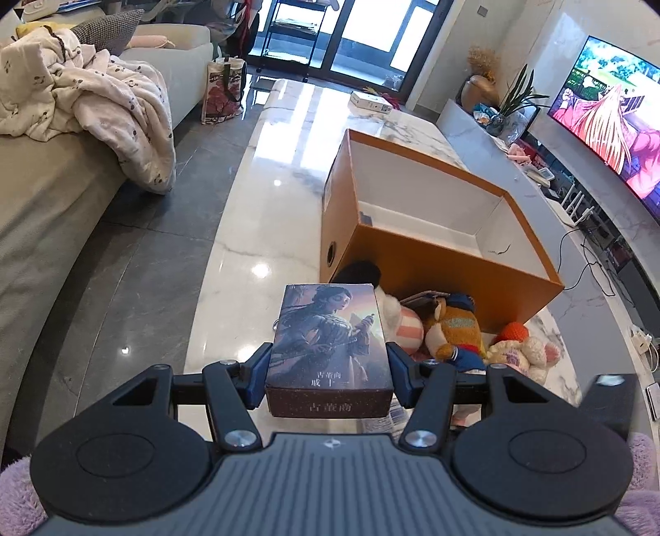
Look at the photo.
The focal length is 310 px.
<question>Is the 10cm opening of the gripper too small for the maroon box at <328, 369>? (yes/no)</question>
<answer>No</answer>
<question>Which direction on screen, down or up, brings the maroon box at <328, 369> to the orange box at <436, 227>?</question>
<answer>Up</answer>
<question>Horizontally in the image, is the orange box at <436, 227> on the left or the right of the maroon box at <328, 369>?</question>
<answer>Right</answer>
